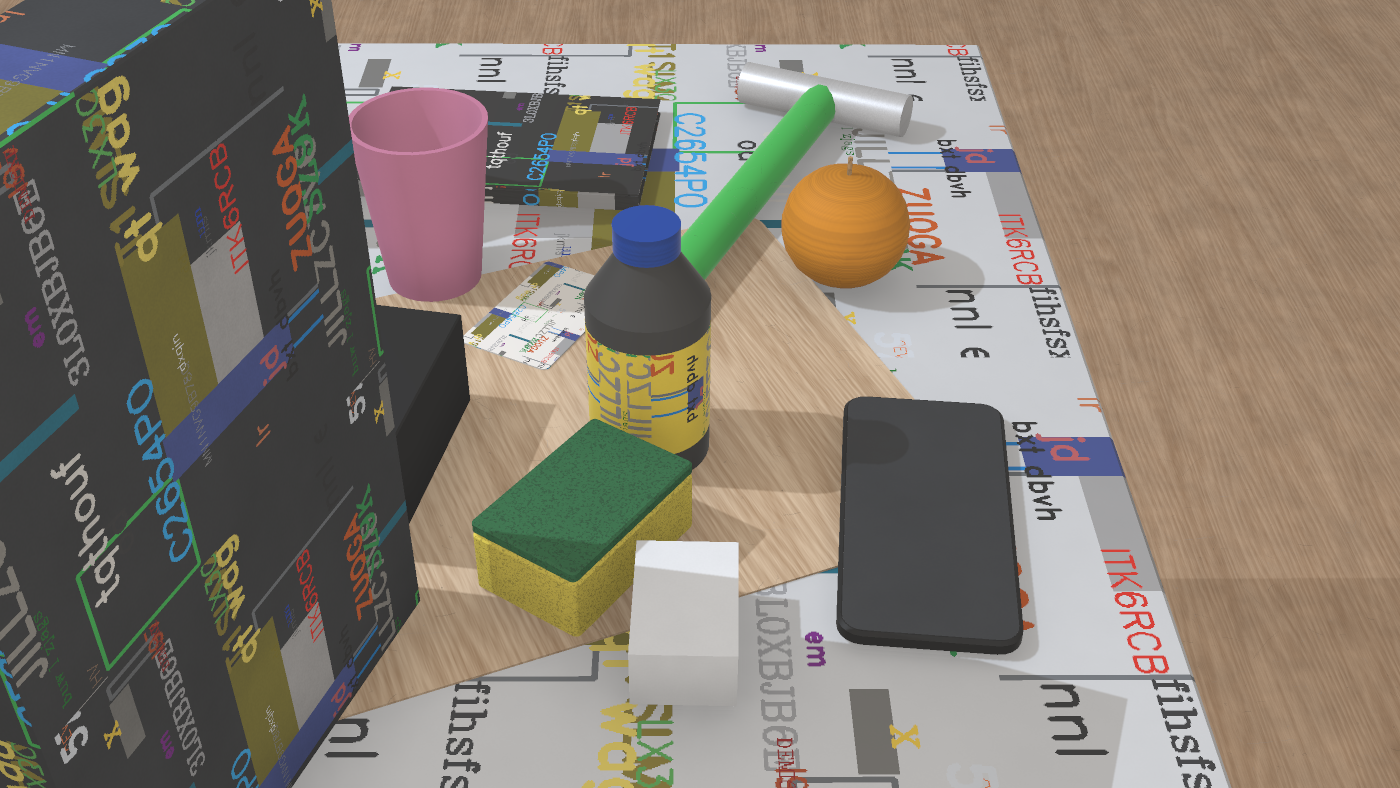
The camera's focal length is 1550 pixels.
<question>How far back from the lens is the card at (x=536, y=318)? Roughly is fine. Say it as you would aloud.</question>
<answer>Eighty-two centimetres.</answer>
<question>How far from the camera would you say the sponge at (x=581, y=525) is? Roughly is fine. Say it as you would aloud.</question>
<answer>Sixty-four centimetres.</answer>
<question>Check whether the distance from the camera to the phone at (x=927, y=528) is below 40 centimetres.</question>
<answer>No.</answer>
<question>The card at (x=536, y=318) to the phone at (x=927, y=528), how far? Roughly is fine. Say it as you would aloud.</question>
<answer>Twenty-five centimetres.</answer>
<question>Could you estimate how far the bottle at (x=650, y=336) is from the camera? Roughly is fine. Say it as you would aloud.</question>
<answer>Sixty-seven centimetres.</answer>
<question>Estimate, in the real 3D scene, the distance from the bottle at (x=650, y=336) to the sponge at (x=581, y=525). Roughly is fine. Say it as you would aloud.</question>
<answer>Nine centimetres.</answer>
